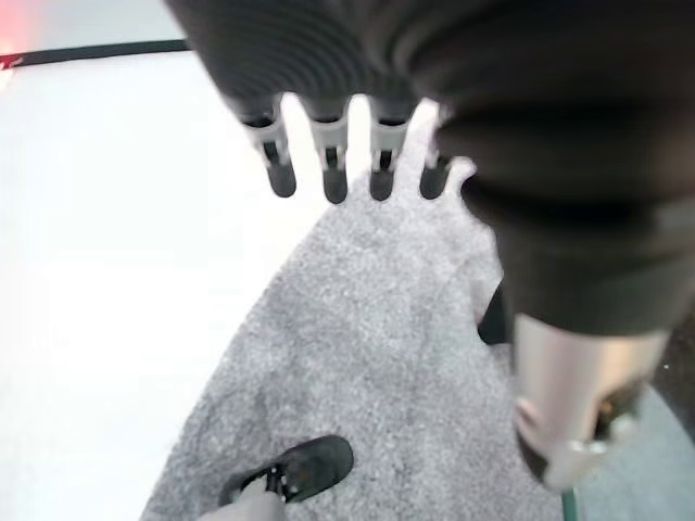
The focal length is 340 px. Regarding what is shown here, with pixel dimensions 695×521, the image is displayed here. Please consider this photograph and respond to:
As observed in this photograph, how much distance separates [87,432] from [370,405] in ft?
1.408

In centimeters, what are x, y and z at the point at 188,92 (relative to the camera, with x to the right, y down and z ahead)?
(-42.4, -47.8, 86.3)

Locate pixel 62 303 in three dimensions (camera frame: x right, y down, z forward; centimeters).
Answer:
(-50.6, 4.0, 58.5)

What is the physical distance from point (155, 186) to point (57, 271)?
0.799 feet

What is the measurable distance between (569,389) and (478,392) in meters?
0.555

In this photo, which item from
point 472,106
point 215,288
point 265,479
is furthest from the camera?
point 215,288

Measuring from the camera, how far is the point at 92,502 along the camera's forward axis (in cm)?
46.8

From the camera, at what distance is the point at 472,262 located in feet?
2.340

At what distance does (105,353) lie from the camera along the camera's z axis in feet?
1.825

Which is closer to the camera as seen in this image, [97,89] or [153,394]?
[153,394]

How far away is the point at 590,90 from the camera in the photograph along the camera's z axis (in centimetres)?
5.2

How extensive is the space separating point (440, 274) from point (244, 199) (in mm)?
443

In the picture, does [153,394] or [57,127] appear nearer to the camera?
[153,394]

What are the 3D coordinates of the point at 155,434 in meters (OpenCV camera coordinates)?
(-0.301, 0.234, 0.512)

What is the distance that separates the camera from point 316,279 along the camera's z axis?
0.657 m

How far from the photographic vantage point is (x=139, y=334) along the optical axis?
1.885ft

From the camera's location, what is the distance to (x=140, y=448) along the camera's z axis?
50.3 cm

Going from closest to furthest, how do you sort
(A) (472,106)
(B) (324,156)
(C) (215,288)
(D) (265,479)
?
(A) (472,106) → (B) (324,156) → (D) (265,479) → (C) (215,288)

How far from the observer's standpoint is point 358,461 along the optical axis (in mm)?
519

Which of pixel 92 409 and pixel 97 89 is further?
pixel 97 89

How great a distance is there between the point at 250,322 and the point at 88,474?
0.306m

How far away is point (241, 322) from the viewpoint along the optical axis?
60.0cm

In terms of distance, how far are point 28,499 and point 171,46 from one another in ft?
3.473
